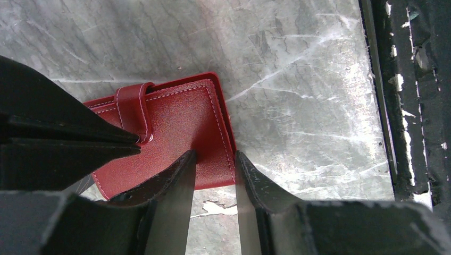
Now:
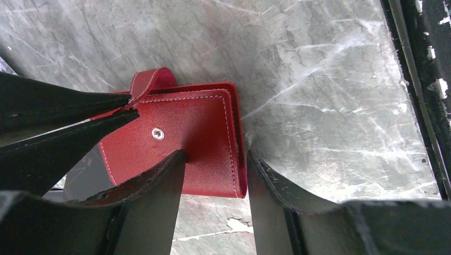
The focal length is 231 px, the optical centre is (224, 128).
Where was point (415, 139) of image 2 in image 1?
[375, 126]
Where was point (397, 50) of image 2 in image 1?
[368, 46]
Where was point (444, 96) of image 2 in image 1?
[400, 89]
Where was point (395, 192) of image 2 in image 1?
[356, 171]
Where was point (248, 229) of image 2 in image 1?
[223, 211]
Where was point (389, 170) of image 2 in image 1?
[353, 152]
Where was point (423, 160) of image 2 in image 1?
[379, 143]
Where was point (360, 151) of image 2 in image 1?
[331, 135]
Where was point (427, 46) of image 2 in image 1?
[391, 45]
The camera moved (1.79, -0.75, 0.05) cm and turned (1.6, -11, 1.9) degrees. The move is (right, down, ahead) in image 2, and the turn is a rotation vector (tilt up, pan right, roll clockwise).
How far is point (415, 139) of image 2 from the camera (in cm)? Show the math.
Match in image 1: (375, 126)
Lens distortion: small
Without the rotation = (375, 126) rotated by (-1.6, 11, -1.9) degrees = (448, 126)
Disparity in x = 448 - 415 = 33 px
Pixels from centre = 448 - 224 = 224 px
Depth = (focal length · move right - pixels from centre · move ahead) / disparity = (231 · 1.79 - 224 · 0.05) / 33 = (413.49 - 11.2) / 33 = 402.29 / 33 = 12.2 cm
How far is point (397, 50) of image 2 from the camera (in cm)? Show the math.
Match in image 1: (368, 46)
Lens distortion: small
Without the rotation = (368, 46) rotated by (-1.6, 11, -1.9) degrees = (433, 35)
Disparity in x = 433 - 397 = 36 px
Pixels from centre = 433 - 224 = 209 px
Depth = (focal length · move right - pixels from centre · move ahead) / disparity = (231 · 1.79 - 209 · 0.05) / 36 = (413.49 - 10.45) / 36 = 403.04 / 36 = 11.2 cm
